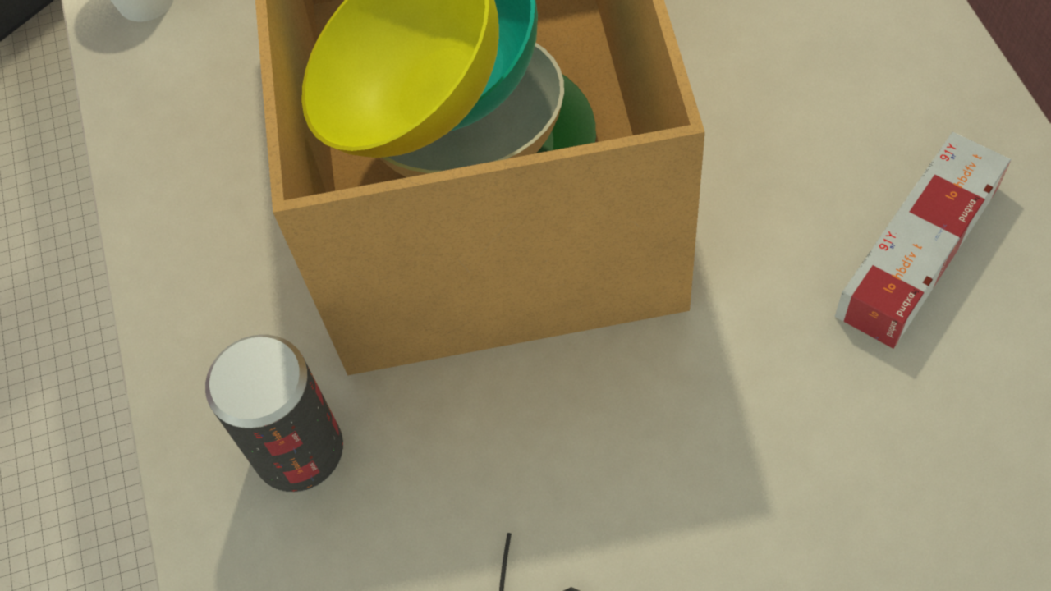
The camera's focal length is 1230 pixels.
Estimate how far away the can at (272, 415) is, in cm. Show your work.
Actual size: about 6.3 cm
Endpoints: (234, 441), (317, 386)
Size in the image = sqrt((317 - 234)^2 + (441 - 386)^2) = 100 px
Depth = focal length * actual size / size in the image = 1230 * 6.3 / 100 = 77.5 cm
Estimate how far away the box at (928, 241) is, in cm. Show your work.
Actual size: about 5.1 cm
Endpoints: (892, 218), (952, 257)
Size in the image = sqrt((952 - 892)^2 + (257 - 218)^2) = 72 px
Depth = focal length * actual size / size in the image = 1230 * 5.1 / 72 = 87.1 cm
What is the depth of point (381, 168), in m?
1.003
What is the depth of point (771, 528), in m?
0.833
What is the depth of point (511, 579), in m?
0.829
